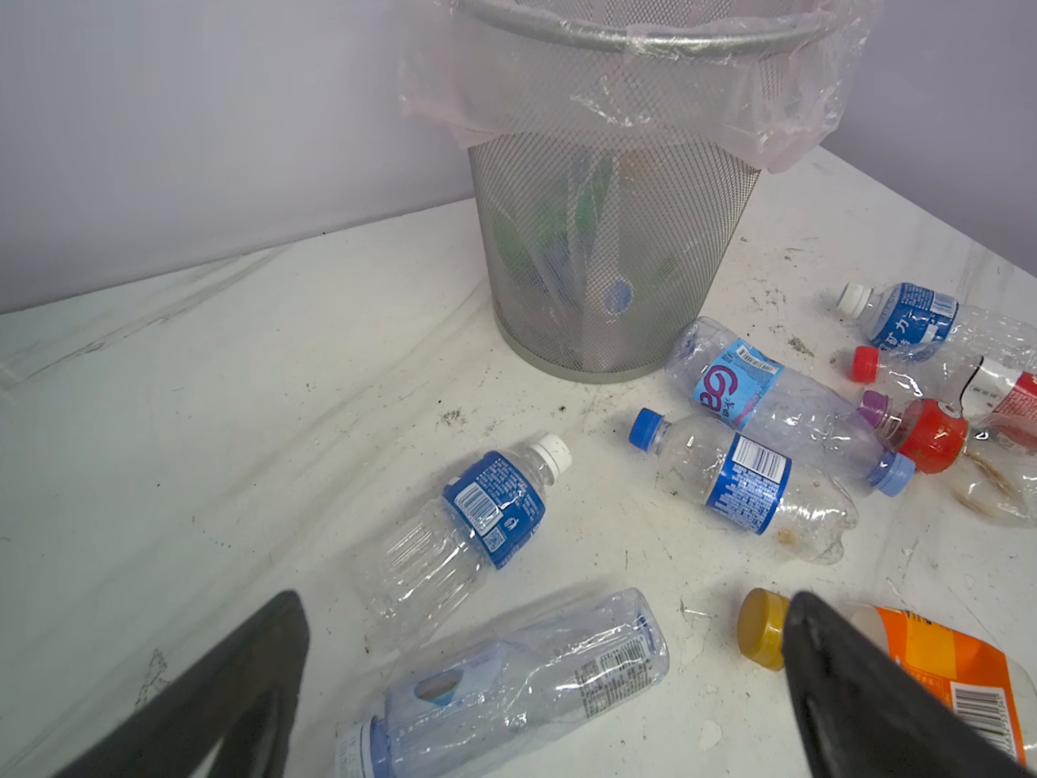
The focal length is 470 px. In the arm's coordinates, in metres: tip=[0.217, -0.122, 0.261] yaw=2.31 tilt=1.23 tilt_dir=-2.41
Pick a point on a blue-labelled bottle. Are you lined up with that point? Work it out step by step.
Blue-labelled bottle: pixel (478, 513)
Spot straight below the gripper: (541, 765)
Error right in the picture: about -0.041 m
Error up in the picture: about 0.113 m
Picture right, in the arm's axes = (cos(yaw), sin(yaw)) = (cos(2.31), sin(2.31)) = (-0.674, 0.739)
Picture up, in the arm's axes = (-sin(yaw), cos(yaw)) = (-0.739, -0.674)
Move = error right * picture right + error up * picture up = -0.041 * (-0.674, 0.739) + 0.113 * (-0.739, -0.674) = (-0.056, -0.106) m
Target = tip + move = (0.217, -0.122) + (-0.056, -0.106) = (0.161, -0.228) m
Distance to move = sqrt((-0.056)^2 + (-0.106)^2) = 0.120 m
Lined up (within 0.02 m)? 0.120 >= 0.02, so no
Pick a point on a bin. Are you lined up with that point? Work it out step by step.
Bin: pixel (616, 229)
Spot straight below the gripper: (541, 765)
Error right in the picture: about 0.049 m
Error up in the picture: about 0.247 m
Picture right, in the arm's axes = (cos(yaw), sin(yaw)) = (cos(2.31), sin(2.31)) = (-0.674, 0.739)
Picture up, in the arm's axes = (-sin(yaw), cos(yaw)) = (-0.739, -0.674)
Move = error right * picture right + error up * picture up = 0.049 * (-0.674, 0.739) + 0.247 * (-0.739, -0.674) = (-0.216, -0.130) m
Target = tip + move = (0.217, -0.122) + (-0.216, -0.130) = (0.001, -0.252) m
Distance to move = sqrt((-0.216)^2 + (-0.130)^2) = 0.252 m
Lined up (within 0.02 m)? 0.252 >= 0.02, so no
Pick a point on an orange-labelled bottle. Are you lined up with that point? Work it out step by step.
Orange-labelled bottle: pixel (944, 672)
Spot straight below the gripper: (541, 765)
Error right in the picture: about 0.240 m
Error up in the picture: about 0.034 m
Picture right, in the arm's axes = (cos(yaw), sin(yaw)) = (cos(2.31), sin(2.31)) = (-0.674, 0.739)
Picture up, in the arm's axes = (-sin(yaw), cos(yaw)) = (-0.739, -0.674)
Move = error right * picture right + error up * picture up = 0.240 * (-0.674, 0.739) + 0.034 * (-0.739, -0.674) = (-0.187, 0.154) m
Target = tip + move = (0.217, -0.122) + (-0.187, 0.154) = (0.030, 0.032) m
Distance to move = sqrt((-0.187)^2 + 0.154^2) = 0.242 m
Lined up (within 0.02 m)? 0.242 >= 0.02, so no
